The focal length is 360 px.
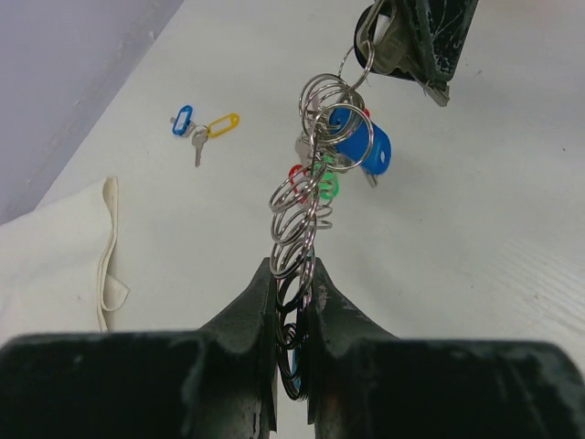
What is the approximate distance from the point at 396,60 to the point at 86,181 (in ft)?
1.823

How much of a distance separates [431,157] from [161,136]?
0.368 m

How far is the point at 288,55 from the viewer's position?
45.6 cm

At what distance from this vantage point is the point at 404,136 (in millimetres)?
357

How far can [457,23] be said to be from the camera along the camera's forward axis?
123 mm

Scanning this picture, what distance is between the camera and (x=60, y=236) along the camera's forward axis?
507 mm

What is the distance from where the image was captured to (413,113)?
361mm

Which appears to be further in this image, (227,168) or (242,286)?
(227,168)

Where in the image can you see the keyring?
(295, 229)

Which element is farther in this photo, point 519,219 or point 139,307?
point 139,307

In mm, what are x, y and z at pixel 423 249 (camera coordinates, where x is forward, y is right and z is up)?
(317, 112, -27)

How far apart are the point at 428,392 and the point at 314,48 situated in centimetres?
46.9

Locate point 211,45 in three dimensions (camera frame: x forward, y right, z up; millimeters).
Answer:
(525, -128, 257)

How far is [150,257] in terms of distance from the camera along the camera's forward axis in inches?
17.48

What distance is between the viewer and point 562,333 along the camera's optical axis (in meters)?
0.259

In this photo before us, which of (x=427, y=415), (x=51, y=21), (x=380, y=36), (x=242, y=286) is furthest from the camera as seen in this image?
(x=51, y=21)

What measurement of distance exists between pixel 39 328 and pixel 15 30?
40.0 centimetres

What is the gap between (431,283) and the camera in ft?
1.002
